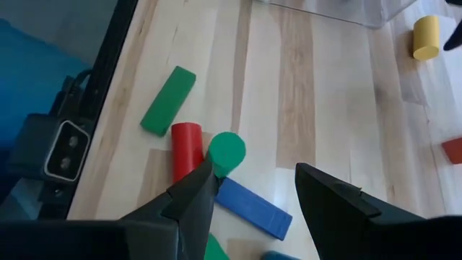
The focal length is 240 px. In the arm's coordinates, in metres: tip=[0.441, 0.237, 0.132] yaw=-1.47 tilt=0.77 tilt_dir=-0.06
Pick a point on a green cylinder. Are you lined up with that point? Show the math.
Green cylinder: pixel (227, 151)
Going straight down, the gripper lands at: (227, 199)
Offset right in the picture ≈ -0.007 m
Offset up in the picture ≈ 0.031 m
Picture right, in the arm's axes = (cos(yaw), sin(yaw)) = (cos(-1.47), sin(-1.47)) = (0.101, -0.995)
Picture up, in the arm's axes = (-sin(yaw), cos(yaw)) = (0.995, 0.101)
Move = offset right × picture right + offset up × picture up = -0.007 × (0.101, -0.995) + 0.031 × (0.995, 0.101) = (0.030, 0.010) m
New position = tip + move = (0.441, 0.237) + (0.030, 0.010) = (0.471, 0.247) m
Distance to move = √(0.030² + 0.010²) = 0.032 m
Lined up (within 0.02 m)? 0.032 ≥ 0.02, so no
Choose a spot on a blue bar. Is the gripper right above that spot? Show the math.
Blue bar: pixel (252, 208)
Going straight down, the gripper lands at: (227, 199)
Offset right in the picture ≈ 0.023 m
Offset up in the picture ≈ -0.007 m
Picture right, in the arm's axes = (cos(yaw), sin(yaw)) = (cos(-1.47), sin(-1.47)) = (0.101, -0.995)
Picture up, in the arm's axes = (-sin(yaw), cos(yaw)) = (0.995, 0.101)
Move = offset right × picture right + offset up × picture up = 0.023 × (0.101, -0.995) + (-0.007) × (0.995, 0.101) = (-0.005, -0.024) m
New position = tip + move = (0.441, 0.237) + (-0.005, -0.024) = (0.436, 0.213) m
Distance to move = √((-0.005)² + (-0.024)²) = 0.025 m
Lined up (within 0.02 m)? 0.025 ≥ 0.02, so no
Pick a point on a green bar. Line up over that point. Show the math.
Green bar: pixel (167, 100)
Going straight down, the gripper lands at: (227, 199)
Offset right in the picture ≈ -0.063 m
Offset up in the picture ≈ 0.094 m
Picture right, in the arm's axes = (cos(yaw), sin(yaw)) = (cos(-1.47), sin(-1.47)) = (0.101, -0.995)
Picture up, in the arm's axes = (-sin(yaw), cos(yaw)) = (0.995, 0.101)
Move = offset right × picture right + offset up × picture up = -0.063 × (0.101, -0.995) + 0.094 × (0.995, 0.101) = (0.087, 0.072) m
New position = tip + move = (0.441, 0.237) + (0.087, 0.072) = (0.528, 0.309) m
Distance to move = √(0.087² + 0.072²) = 0.113 m
Lined up before the move (within 0.02 m)? 0.113 ≥ 0.02, so no
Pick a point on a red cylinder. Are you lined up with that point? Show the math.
Red cylinder: pixel (186, 147)
Going straight down, the gripper lands at: (227, 199)
Offset right in the picture ≈ -0.040 m
Offset up in the picture ≈ 0.042 m
Picture right, in the arm's axes = (cos(yaw), sin(yaw)) = (cos(-1.47), sin(-1.47)) = (0.101, -0.995)
Picture up, in the arm's axes = (-sin(yaw), cos(yaw)) = (0.995, 0.101)
Move = offset right × picture right + offset up × picture up = -0.040 × (0.101, -0.995) + 0.042 × (0.995, 0.101) = (0.038, 0.044) m
New position = tip + move = (0.441, 0.237) + (0.038, 0.044) = (0.479, 0.281) m
Distance to move = √(0.038² + 0.044²) = 0.058 m
Lined up (within 0.02 m)? 0.058 ≥ 0.02, so no
